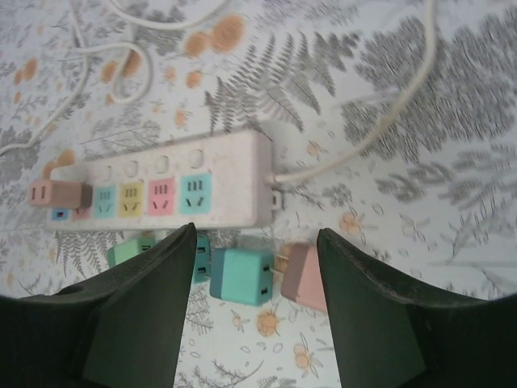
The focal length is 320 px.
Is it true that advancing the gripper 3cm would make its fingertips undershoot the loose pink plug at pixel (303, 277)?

No

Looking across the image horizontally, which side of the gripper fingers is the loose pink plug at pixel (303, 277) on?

Right

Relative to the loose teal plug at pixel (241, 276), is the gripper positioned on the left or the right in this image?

Right

